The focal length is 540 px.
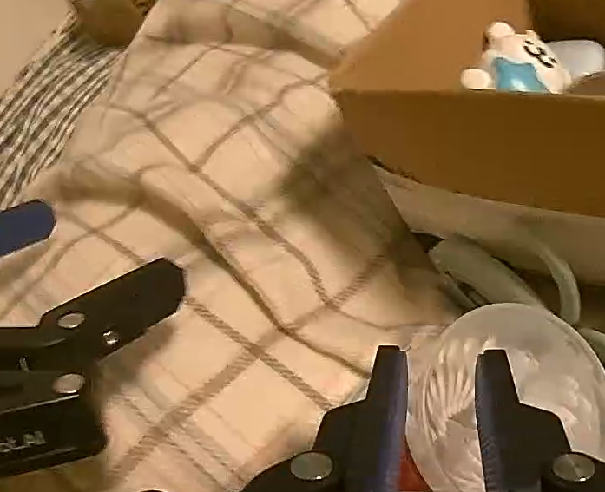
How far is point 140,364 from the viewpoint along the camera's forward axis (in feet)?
0.653

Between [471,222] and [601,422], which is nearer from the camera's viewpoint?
[601,422]

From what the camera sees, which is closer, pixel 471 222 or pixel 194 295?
pixel 471 222

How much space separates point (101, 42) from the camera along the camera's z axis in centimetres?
64.9

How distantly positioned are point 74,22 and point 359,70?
0.647 metres

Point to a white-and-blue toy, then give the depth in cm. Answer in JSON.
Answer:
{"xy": [519, 61], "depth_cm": 22.3}

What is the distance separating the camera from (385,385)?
10.1cm

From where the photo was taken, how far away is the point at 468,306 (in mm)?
220

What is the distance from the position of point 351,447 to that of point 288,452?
105 mm

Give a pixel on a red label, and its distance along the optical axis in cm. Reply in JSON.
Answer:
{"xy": [413, 474], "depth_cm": 11.8}

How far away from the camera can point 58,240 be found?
0.252 m

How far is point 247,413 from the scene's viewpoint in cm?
19.0

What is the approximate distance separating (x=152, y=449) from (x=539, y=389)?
0.437 feet

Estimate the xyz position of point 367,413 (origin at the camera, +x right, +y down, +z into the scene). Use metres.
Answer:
(0.011, 0.030, 0.094)

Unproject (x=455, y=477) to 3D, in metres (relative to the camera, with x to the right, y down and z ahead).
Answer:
(0.034, 0.056, 0.116)

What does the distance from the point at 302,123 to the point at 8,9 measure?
0.632 m

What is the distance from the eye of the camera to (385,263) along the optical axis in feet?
0.802

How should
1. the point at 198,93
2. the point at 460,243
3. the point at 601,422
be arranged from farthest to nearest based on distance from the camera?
the point at 198,93 → the point at 460,243 → the point at 601,422

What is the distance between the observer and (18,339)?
0.127m
